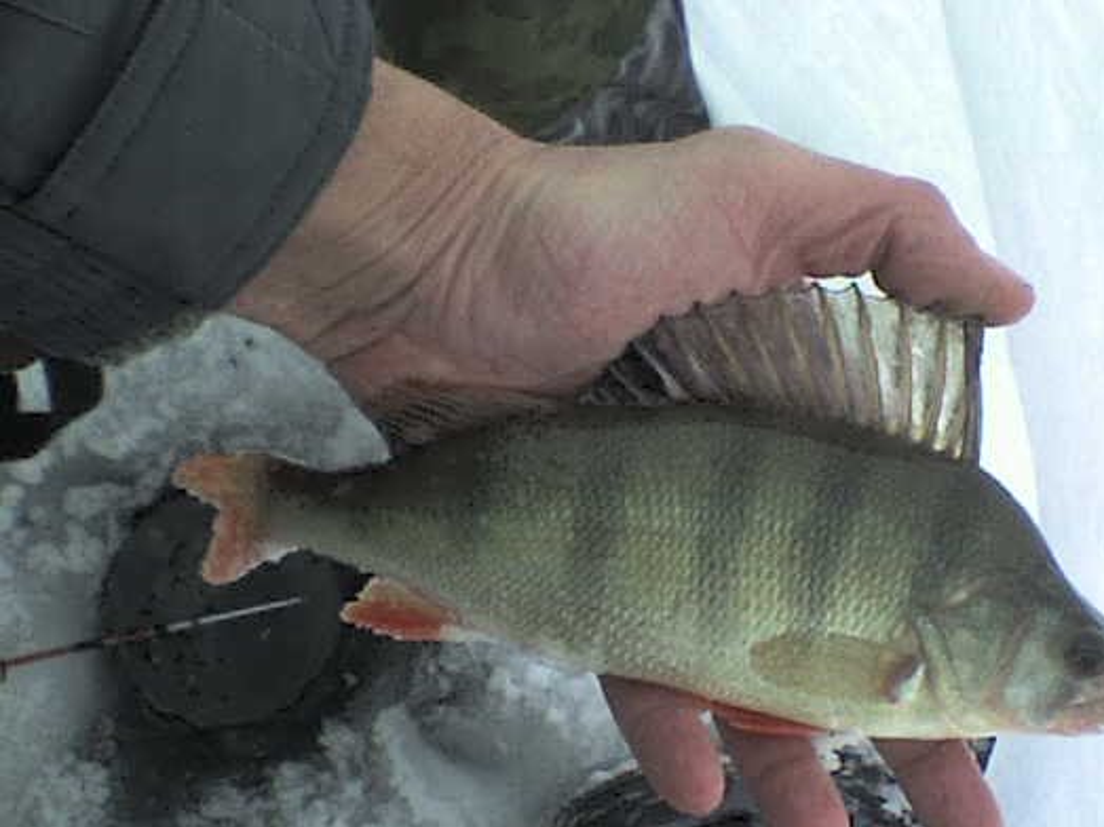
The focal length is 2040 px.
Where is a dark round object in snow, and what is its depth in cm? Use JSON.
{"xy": [222, 648], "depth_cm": 105.9}
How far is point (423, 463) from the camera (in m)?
0.837
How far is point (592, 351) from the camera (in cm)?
89.6
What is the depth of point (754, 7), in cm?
110.9
